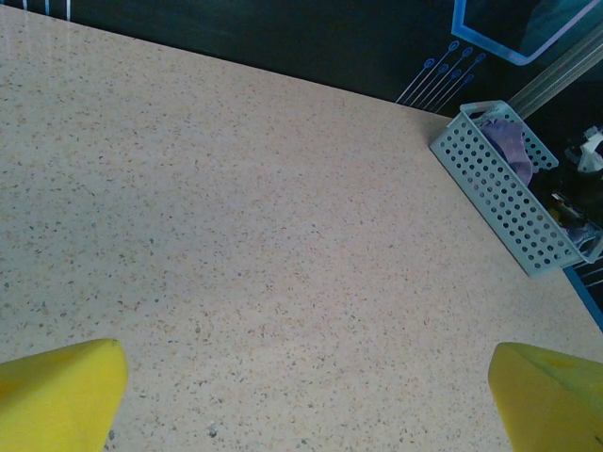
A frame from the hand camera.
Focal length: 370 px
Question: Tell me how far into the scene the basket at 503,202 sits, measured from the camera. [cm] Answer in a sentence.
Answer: Relative to the camera, the basket at 503,202 sits at a depth of 54.7 cm.

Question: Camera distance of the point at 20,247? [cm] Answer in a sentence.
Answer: The estimated depth of the point at 20,247 from the camera is 25.5 cm.

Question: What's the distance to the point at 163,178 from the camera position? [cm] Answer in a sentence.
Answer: The estimated depth of the point at 163,178 from the camera is 34.1 cm.

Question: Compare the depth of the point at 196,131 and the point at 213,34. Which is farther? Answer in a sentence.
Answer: Between the point at 196,131 and the point at 213,34, the greater distance from the camera belongs to the point at 213,34.

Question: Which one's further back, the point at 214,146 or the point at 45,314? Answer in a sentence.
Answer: Of the point at 214,146 and the point at 45,314, the one sitting further away is the point at 214,146.

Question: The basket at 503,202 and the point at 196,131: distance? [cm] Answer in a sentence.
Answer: Between the basket at 503,202 and the point at 196,131, the distance is 44.9 cm.

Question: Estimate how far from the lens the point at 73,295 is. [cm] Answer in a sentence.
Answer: The point at 73,295 lies at roughly 25.6 cm from the camera.

